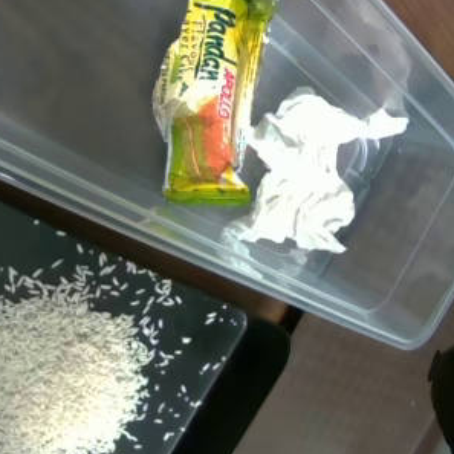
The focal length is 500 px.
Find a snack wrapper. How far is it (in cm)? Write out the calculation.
Location: (210, 66)
Edge pixels: (158, 81), (252, 94)
Size in pixels = √((252 - 158)² + (94 - 81)²) = 95 px
Real size ≈ 5.1 cm
Distance = focal length · real size / size in pixels = 500 · 5.1 / 95 = 26.8 cm
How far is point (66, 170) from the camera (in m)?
0.265
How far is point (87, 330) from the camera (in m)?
0.302
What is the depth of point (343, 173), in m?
0.365
